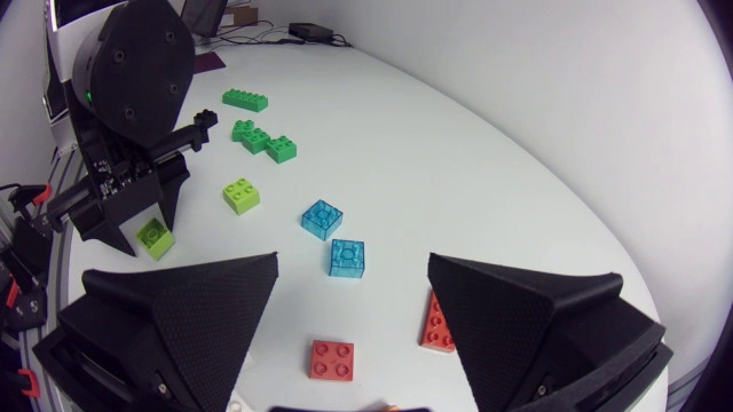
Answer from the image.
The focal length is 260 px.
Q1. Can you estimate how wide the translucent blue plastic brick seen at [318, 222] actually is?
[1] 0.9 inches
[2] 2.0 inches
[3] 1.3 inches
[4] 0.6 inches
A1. [3] 1.3 inches

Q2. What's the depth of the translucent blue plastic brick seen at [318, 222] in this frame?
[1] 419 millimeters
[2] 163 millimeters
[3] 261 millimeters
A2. [3] 261 millimeters

